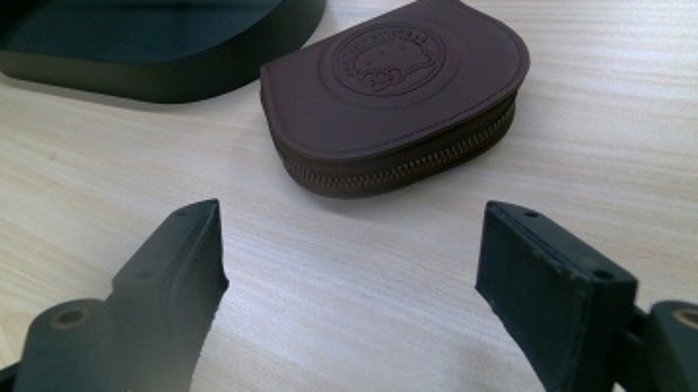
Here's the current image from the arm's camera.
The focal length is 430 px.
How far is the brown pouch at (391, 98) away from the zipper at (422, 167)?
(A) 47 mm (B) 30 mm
B
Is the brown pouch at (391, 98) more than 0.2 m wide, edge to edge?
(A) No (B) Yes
A
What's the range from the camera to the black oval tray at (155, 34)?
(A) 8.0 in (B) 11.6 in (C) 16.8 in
B
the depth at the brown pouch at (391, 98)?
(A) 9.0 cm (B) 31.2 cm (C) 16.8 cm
C
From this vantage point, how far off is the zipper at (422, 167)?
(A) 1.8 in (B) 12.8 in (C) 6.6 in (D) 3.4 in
C
